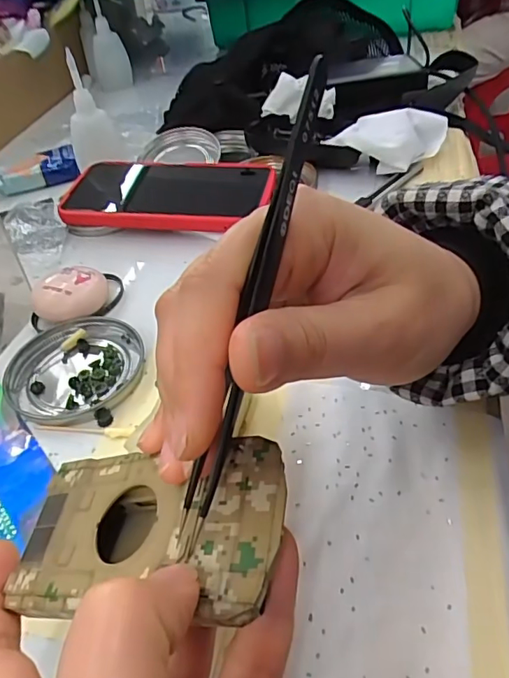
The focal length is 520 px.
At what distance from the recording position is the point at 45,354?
32.2cm

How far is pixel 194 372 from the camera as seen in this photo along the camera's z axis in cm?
12.7

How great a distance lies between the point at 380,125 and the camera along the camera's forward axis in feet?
1.433

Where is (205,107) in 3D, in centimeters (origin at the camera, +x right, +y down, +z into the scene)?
(-5.0, -23.9, 53.2)

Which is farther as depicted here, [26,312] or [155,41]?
[155,41]

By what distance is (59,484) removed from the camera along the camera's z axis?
0.187 m

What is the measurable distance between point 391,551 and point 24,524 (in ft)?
0.537

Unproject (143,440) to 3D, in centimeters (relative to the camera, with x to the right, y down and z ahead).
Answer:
(-3.6, 3.3, 16.7)

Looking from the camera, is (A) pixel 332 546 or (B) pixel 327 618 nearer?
(B) pixel 327 618

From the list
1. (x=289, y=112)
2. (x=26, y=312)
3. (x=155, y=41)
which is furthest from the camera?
(x=155, y=41)

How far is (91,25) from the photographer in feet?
2.138

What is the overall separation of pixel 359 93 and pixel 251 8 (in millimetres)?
253

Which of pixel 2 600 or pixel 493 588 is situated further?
pixel 493 588

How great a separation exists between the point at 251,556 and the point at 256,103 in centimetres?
49.1

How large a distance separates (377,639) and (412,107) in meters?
0.413

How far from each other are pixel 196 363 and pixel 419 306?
0.236 ft

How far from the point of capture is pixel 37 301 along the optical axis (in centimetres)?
33.3

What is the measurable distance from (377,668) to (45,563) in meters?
0.122

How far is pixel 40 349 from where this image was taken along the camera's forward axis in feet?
1.058

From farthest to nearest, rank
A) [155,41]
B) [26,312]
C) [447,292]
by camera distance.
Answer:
1. [155,41]
2. [26,312]
3. [447,292]

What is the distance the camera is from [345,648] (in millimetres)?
190

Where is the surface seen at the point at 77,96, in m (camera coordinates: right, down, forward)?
(-0.148, -0.203, 0.432)

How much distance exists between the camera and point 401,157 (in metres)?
0.417
